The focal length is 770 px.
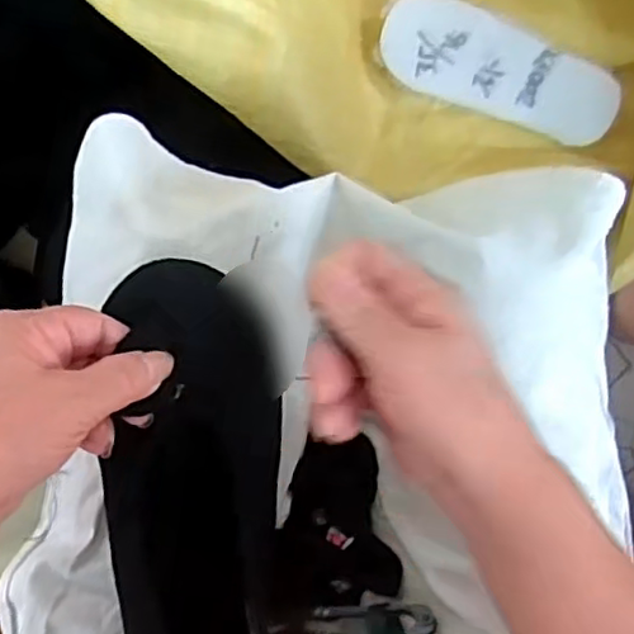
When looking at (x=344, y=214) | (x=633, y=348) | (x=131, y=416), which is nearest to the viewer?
(x=131, y=416)

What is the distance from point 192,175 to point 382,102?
0.265 meters

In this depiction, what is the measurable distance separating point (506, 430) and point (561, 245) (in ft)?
0.456

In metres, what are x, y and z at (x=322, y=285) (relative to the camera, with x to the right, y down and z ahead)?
(0.001, -0.013, 0.341)

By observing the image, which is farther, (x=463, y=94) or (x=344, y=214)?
(x=463, y=94)

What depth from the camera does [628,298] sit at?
2.773 feet

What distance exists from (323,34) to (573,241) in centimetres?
29.5

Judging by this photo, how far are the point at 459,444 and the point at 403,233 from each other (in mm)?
163

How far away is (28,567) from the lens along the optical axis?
41.3 centimetres

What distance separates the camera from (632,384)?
2.859ft

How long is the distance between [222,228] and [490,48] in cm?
36.0

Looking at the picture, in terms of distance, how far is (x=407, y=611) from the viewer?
0.407 meters

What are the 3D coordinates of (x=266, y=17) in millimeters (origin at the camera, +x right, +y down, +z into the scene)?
(-38, -213, 578)

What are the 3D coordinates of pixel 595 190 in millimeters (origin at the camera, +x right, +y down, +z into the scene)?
(147, -65, 437)

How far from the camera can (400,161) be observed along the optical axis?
64.4cm

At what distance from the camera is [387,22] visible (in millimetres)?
666

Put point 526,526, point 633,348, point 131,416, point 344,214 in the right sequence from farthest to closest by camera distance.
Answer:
point 633,348, point 344,214, point 131,416, point 526,526

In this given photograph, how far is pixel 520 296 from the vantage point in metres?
0.405

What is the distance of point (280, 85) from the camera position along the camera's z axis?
588mm

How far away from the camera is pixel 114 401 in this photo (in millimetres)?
333

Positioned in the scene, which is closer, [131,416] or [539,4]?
[131,416]

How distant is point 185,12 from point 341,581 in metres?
0.400

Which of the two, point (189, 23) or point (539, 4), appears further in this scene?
point (539, 4)
